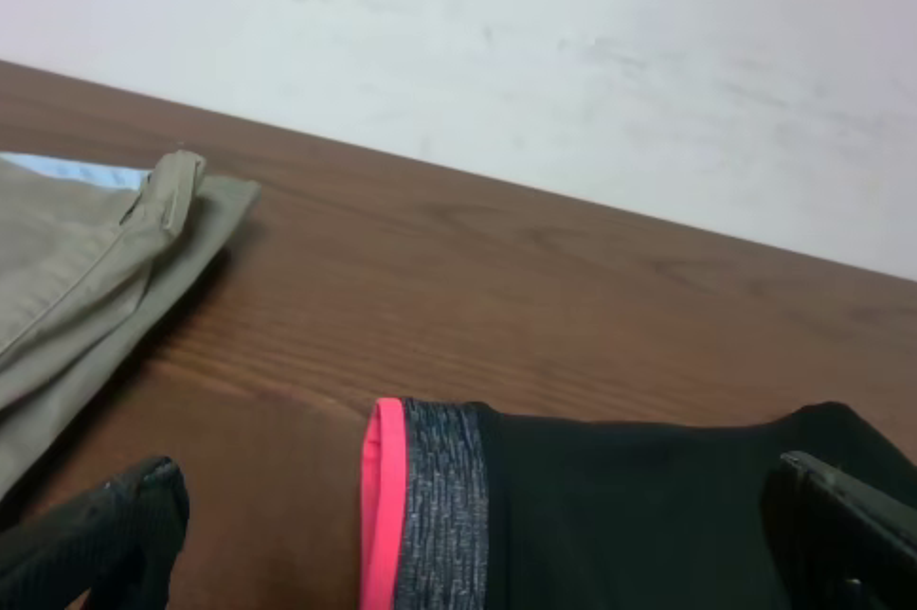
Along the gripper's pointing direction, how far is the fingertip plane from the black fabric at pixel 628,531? 0.136 m
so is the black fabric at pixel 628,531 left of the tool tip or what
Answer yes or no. no
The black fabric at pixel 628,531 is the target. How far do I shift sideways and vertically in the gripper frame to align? 0.071 m right, 0.166 m down
